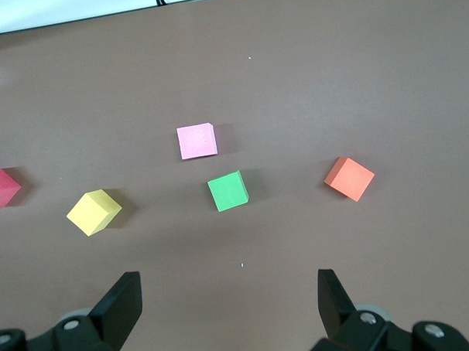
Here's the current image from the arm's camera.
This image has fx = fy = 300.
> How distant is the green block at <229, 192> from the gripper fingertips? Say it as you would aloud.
four hundred six millimetres
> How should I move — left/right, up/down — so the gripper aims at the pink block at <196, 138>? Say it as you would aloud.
left: eighty-four millimetres; up: sixty-five millimetres
